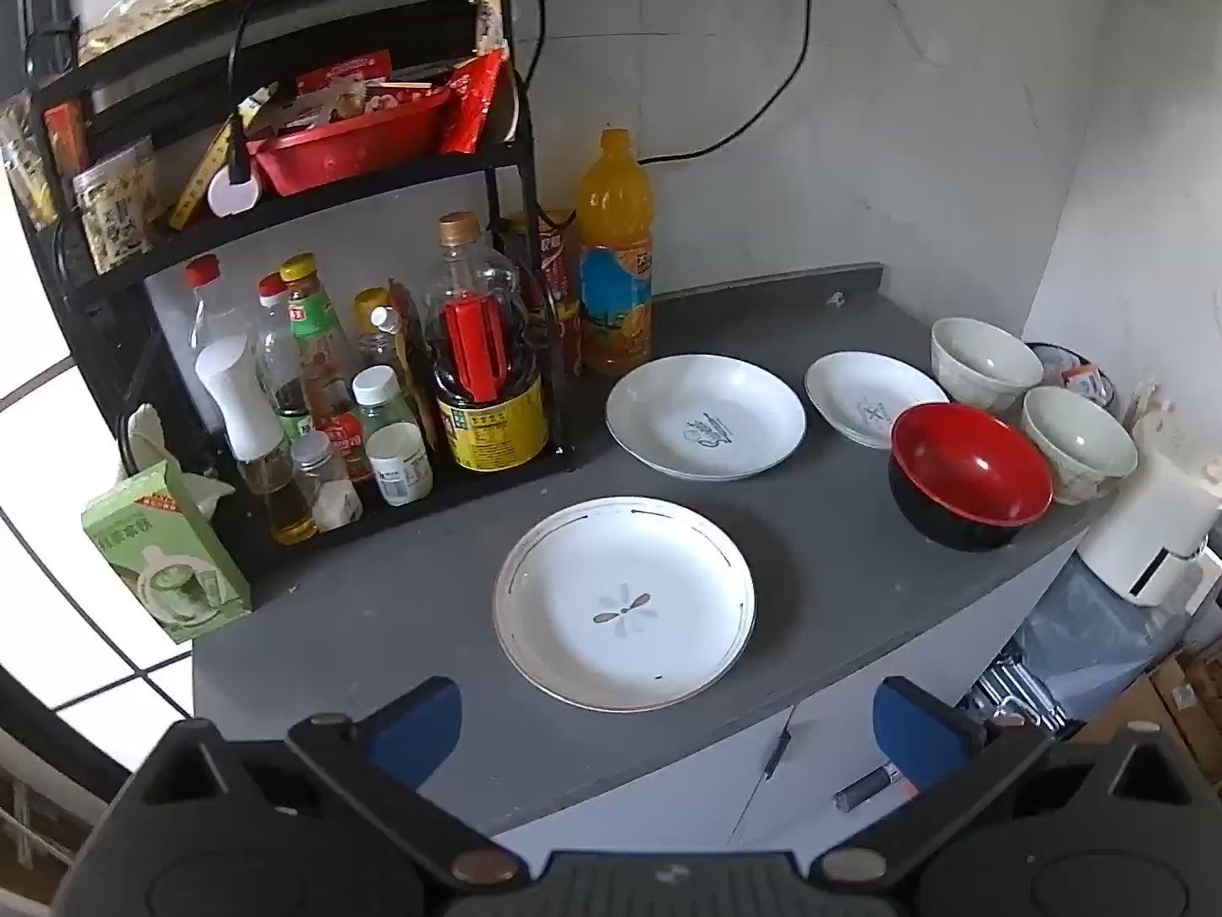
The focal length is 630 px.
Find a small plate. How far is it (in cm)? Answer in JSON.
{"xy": [871, 398], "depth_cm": 69.7}
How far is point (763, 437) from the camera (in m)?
0.639
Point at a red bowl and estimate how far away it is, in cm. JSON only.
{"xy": [969, 469], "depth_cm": 58.6}
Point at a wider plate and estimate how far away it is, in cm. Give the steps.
Position in the image: (706, 417)
Opposite edges: (605, 417), (805, 417)
Span in pixels = 805 - 605 = 200 px
Physical span ≈ 20.1 cm
Depth = focal length * physical span / span in pixels = 630 * 20.1 / 200 = 63.3 cm
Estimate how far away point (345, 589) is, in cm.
50.3
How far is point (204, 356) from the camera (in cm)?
38.5
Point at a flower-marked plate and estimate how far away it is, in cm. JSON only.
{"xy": [624, 601], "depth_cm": 50.0}
